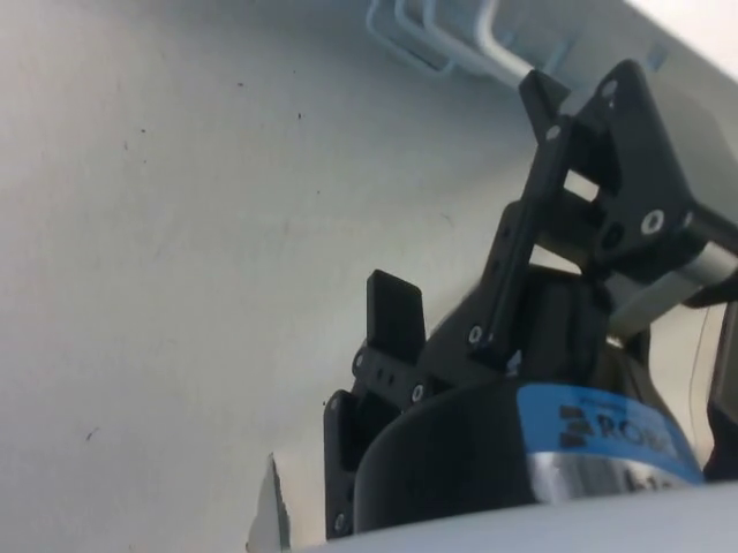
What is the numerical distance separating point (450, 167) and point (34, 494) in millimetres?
451

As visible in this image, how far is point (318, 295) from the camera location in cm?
57.7

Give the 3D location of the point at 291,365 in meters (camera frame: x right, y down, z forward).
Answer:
(-0.069, 0.066, 0.598)

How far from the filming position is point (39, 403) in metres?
0.58

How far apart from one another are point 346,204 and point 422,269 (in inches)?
3.35

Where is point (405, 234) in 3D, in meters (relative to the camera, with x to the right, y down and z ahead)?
(0.027, -0.044, 0.568)

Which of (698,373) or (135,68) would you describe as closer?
(135,68)

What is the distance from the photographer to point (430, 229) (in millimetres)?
569

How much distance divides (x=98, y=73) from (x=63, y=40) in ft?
0.10

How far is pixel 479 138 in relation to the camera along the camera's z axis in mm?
546

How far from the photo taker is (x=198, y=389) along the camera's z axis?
1.953 ft

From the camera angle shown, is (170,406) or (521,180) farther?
(170,406)

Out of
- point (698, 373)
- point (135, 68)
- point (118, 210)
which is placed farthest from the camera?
point (698, 373)

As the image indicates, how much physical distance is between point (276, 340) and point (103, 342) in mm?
137

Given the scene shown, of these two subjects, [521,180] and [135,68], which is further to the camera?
[521,180]

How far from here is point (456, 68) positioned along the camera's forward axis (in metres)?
0.52

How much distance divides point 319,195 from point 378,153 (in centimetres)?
5.6

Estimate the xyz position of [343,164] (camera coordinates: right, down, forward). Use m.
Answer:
(-0.022, -0.096, 0.539)

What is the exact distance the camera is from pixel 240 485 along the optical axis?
638 mm

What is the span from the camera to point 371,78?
20.39 inches

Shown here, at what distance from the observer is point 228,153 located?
0.52 metres

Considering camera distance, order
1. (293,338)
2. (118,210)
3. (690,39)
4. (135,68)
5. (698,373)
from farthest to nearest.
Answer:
(698,373) → (293,338) → (118,210) → (135,68) → (690,39)

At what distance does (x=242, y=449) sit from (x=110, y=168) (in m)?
0.27
